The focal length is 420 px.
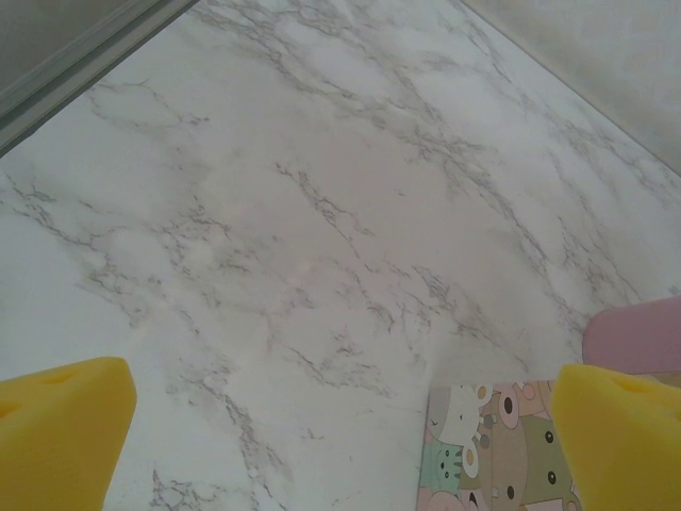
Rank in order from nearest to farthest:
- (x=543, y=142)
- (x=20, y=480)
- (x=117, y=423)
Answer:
(x=20, y=480) < (x=117, y=423) < (x=543, y=142)

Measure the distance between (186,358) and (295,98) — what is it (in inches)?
9.10

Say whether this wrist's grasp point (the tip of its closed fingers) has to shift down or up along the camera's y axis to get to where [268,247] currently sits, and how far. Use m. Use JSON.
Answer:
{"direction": "up", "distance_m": 0.035}

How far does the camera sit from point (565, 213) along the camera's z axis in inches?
16.77

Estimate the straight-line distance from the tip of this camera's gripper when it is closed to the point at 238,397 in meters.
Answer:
0.198

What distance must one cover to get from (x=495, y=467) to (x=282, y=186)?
0.240 meters

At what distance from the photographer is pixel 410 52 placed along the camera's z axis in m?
0.425

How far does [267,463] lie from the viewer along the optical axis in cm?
26.4

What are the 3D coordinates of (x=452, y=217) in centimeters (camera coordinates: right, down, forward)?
(10.4, -3.4, 37.6)

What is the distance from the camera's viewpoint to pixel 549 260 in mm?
398

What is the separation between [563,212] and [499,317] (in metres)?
0.151

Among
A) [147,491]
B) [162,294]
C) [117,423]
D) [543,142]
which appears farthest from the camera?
[543,142]

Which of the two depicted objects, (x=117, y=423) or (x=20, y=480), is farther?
(x=117, y=423)

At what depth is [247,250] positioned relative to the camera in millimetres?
304

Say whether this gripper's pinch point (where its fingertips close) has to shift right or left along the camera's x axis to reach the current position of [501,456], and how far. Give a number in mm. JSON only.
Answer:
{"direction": "right", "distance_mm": 91}

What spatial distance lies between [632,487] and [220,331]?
0.247 metres

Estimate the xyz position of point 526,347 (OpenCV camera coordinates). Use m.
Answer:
(0.163, 0.080, 0.358)

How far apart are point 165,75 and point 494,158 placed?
1.023ft

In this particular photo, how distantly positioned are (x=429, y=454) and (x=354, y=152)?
24.6 centimetres

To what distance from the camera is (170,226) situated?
0.956ft

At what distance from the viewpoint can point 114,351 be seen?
0.256m

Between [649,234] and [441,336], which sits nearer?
[441,336]

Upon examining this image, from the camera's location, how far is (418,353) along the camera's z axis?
0.322m

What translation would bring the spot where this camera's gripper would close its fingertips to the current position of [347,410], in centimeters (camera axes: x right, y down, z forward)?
(0.5, 8.0, 19.6)

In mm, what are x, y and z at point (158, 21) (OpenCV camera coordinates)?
(-150, -194, 342)

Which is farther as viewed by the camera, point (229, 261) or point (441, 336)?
point (441, 336)

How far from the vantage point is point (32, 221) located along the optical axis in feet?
0.864
